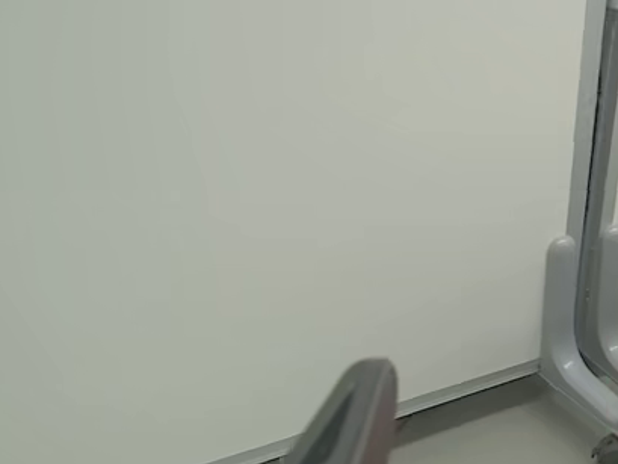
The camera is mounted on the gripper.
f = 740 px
> Please report the distance between the lens and the point at column 463, row 179. (in cm) Answer in a sentence.
Measured from the camera, the point at column 463, row 179 is 76.0 centimetres away.
> Depth-wise, which is further back, the point at column 611, row 275 or the point at column 183, row 245? Answer in a sentence.
In this photo, of the point at column 611, row 275 and the point at column 183, row 245, the more distant one is the point at column 611, row 275.
> quick q: the point at column 567, row 27 farther from cam than the point at column 549, row 386?
No
> How much distance separates the camera from the point at column 11, row 437 (cm)? Answer in a sentence.
Measured from the camera, the point at column 11, row 437 is 71.1 centimetres away.
> Depth of the point at column 53, row 239 from the viewer (cm)? Answer in a sentence.
The point at column 53, row 239 is at a depth of 66.4 centimetres.
> Based on this photo, what's the distance between the point at column 53, row 239 and the point at column 11, row 437 (cm)? Answer in a sentence.
Taking depth into account, the point at column 53, row 239 and the point at column 11, row 437 are 18.2 centimetres apart.
